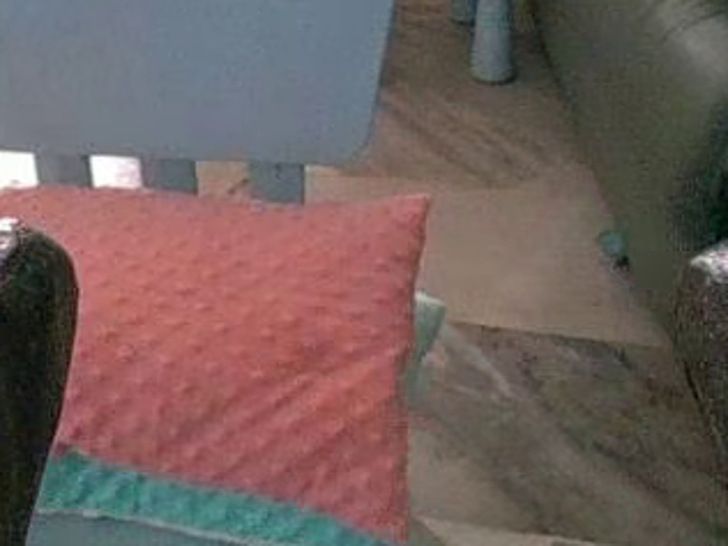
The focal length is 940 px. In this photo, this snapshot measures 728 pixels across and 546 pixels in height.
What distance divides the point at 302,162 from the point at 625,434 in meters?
0.609

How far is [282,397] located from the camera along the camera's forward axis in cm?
60.9

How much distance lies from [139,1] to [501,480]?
2.280 feet

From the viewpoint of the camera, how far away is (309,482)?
609 mm

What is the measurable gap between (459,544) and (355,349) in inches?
19.54

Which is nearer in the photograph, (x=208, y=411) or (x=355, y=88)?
(x=208, y=411)

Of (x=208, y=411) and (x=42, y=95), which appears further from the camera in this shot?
(x=42, y=95)

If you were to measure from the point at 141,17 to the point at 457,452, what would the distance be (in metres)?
0.663

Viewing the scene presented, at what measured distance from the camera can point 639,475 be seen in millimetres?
1121

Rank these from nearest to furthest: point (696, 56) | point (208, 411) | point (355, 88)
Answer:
1. point (208, 411)
2. point (355, 88)
3. point (696, 56)

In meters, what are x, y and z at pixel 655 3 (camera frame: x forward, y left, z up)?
(1.104, -0.343, 0.320)

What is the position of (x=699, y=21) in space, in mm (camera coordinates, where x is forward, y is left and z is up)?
(1010, -360, 272)

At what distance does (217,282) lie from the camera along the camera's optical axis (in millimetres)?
641

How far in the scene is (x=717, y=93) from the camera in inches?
36.21

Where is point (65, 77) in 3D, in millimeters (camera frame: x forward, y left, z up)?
(729, 240, 158)

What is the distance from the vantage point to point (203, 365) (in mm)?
606

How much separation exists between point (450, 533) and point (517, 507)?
0.275ft

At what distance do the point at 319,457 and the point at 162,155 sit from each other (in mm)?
300

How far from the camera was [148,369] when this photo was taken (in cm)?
60.4

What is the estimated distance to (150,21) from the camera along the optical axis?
2.292ft

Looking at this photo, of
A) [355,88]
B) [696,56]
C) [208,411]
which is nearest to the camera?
[208,411]

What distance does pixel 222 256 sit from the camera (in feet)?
2.164
